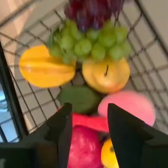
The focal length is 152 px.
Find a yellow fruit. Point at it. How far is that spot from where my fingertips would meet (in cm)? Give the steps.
Where the fingertips would meet: pixel (91, 108), depth: about 10.9 cm
Yellow fruit: pixel (44, 70), depth: about 23.3 cm
Forward = object depth - fingertip depth = 23.3 - 10.9 = 12.4 cm
Right of the fingertips: about -6.0 cm
Down from the fingertips: about -3.8 cm
Total distance = sqrt(forward^2 + right^2 + down^2) = sqrt(12.4^2 + (-6.0)^2 + (-3.8)^2) = 14.3 cm
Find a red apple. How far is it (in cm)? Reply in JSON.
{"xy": [84, 147], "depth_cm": 20.7}
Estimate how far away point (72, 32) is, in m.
0.194
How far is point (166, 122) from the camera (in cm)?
24.4
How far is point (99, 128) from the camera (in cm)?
19.8
